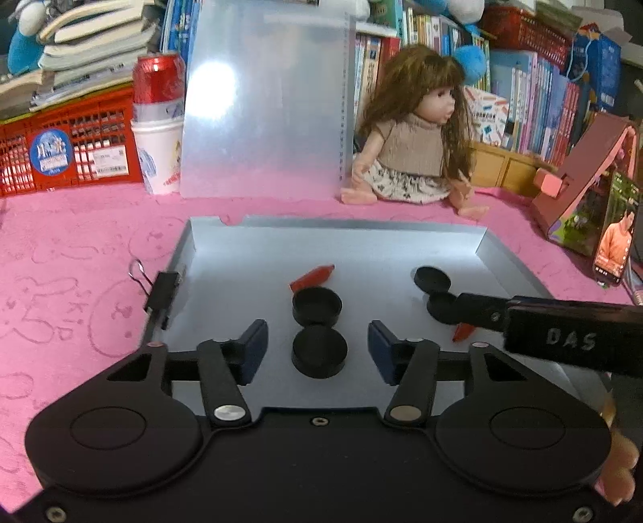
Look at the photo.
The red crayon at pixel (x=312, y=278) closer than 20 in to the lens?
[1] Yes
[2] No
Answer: [1] Yes
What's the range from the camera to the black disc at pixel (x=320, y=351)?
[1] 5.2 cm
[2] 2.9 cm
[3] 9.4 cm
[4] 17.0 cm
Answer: [4] 17.0 cm
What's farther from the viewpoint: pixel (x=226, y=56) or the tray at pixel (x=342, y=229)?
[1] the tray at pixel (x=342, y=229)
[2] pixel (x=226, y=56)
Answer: [2] pixel (x=226, y=56)
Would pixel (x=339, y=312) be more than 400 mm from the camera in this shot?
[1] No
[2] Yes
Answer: [1] No
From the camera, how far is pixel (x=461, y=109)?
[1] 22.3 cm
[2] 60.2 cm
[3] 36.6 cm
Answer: [3] 36.6 cm
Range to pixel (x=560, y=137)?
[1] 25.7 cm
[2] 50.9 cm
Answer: [2] 50.9 cm
